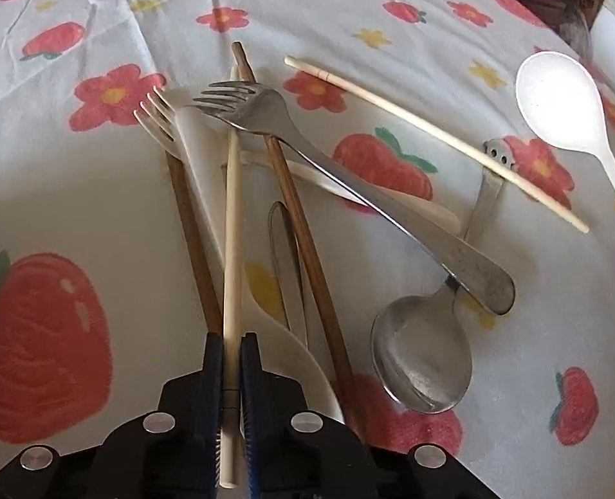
Find the difference in distance from the camera, pixel (64, 227) versus pixel (394, 471).
Options: 4.0 cm | 1.4 cm | 6.8 cm | 2.4 cm
Answer:
6.8 cm
What's the distance to pixel (338, 368) from the camera position?
Options: 58.8 cm | 13.4 cm | 21.9 cm | 35.9 cm
Answer:
13.4 cm
What's the z-distance of pixel (157, 127) from the camera?
Options: 17.5 cm | 8.0 cm
Answer:
17.5 cm
Say whether pixel (552, 294) sits closer to the lens than pixel (74, 444) does.
Options: No | Yes
Answer:
No
How far away does pixel (116, 363) sit from the point where this was shot?
Options: 12.3 cm | 22.0 cm
Answer:
12.3 cm
From pixel (394, 471), how far is pixel (338, 368)?
Options: 13.0 cm | 6.0 cm | 28.2 cm
Answer:
6.0 cm
